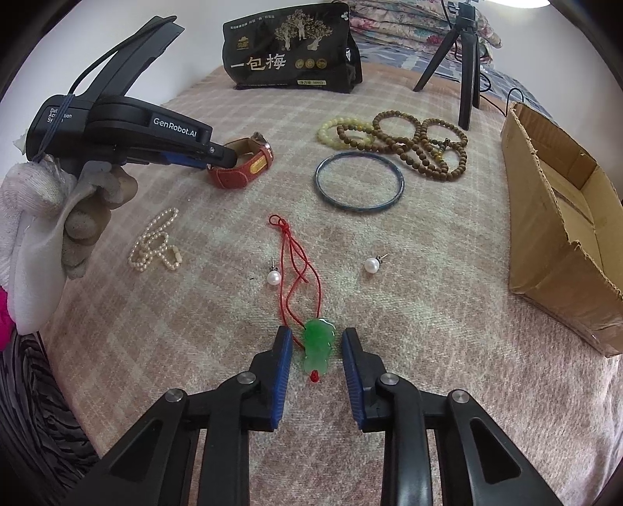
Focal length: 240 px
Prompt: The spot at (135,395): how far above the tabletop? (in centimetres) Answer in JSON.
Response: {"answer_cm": 0.0}

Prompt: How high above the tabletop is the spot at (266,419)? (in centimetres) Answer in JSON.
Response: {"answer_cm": 4.9}

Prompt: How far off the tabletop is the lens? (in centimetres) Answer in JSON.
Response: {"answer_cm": 12.4}

